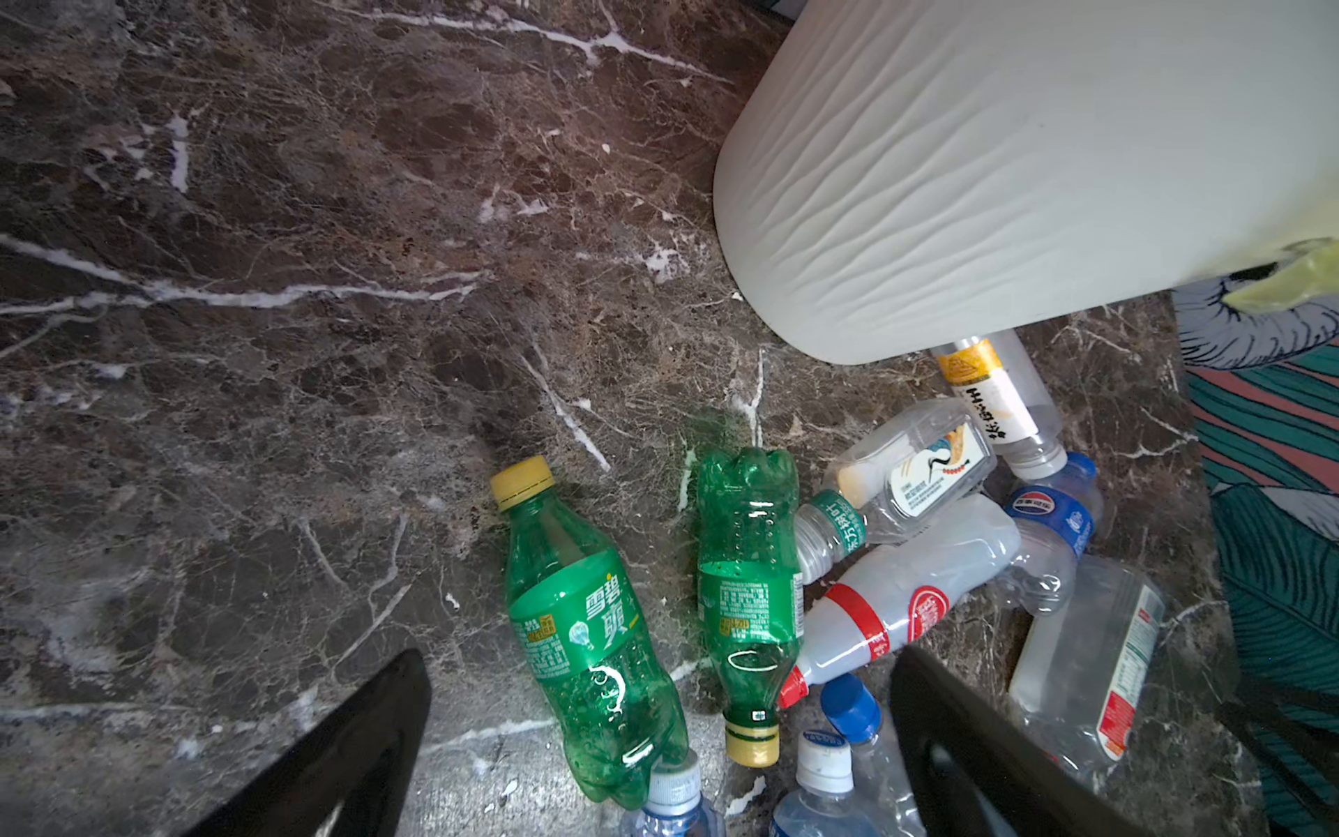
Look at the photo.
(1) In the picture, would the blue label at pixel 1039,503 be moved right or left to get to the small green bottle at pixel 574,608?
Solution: Left
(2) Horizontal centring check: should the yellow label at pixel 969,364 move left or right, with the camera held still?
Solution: Left
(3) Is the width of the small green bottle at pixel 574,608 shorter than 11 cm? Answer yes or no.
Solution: Yes
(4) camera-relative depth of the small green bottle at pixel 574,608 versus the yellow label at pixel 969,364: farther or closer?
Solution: Closer
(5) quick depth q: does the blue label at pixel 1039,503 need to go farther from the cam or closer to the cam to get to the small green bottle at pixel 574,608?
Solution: Closer
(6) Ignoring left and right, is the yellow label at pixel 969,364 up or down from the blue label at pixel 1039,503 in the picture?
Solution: Up
